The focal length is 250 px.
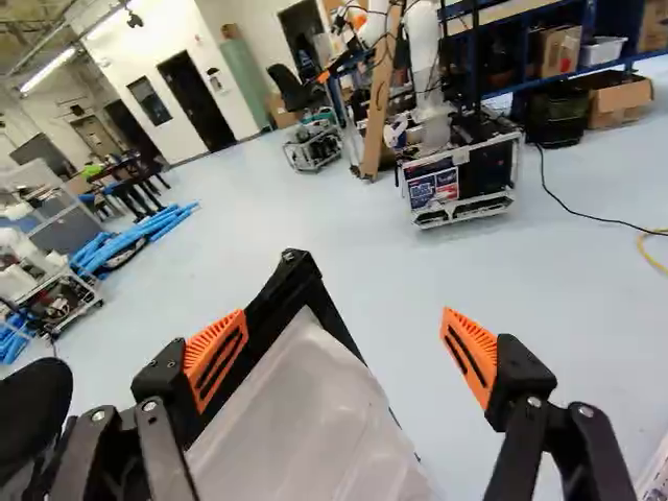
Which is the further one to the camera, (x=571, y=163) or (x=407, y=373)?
(x=571, y=163)

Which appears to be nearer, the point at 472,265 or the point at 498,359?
the point at 498,359

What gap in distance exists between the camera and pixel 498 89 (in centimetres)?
175.3

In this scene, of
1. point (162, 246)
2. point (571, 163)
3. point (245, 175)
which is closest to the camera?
point (571, 163)

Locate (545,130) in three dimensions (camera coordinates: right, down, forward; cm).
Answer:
(140.6, -91.3, 170.5)

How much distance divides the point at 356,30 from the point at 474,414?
1573 mm

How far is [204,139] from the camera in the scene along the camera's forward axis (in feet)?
21.58

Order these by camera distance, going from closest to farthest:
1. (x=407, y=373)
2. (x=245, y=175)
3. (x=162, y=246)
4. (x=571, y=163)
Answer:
1. (x=407, y=373)
2. (x=571, y=163)
3. (x=162, y=246)
4. (x=245, y=175)

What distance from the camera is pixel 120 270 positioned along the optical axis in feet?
8.54

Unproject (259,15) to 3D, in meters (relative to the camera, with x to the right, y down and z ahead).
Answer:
(-1.913, -5.568, 5.475)

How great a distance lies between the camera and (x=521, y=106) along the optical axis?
6.384ft

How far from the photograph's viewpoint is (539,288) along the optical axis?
100.3cm

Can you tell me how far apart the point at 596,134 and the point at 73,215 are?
5053 mm

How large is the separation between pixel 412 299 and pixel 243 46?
743.2 cm

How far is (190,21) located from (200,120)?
195.9cm

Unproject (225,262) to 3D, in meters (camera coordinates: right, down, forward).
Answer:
(-0.949, 0.009, 1.996)

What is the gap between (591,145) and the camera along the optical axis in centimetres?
161.8

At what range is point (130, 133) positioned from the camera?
21.278 ft

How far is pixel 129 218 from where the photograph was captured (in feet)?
12.02

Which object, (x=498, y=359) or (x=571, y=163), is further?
(x=571, y=163)

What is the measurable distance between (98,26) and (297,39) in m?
4.42

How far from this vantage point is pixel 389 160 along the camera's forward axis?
2327 mm

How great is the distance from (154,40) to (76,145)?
3122mm
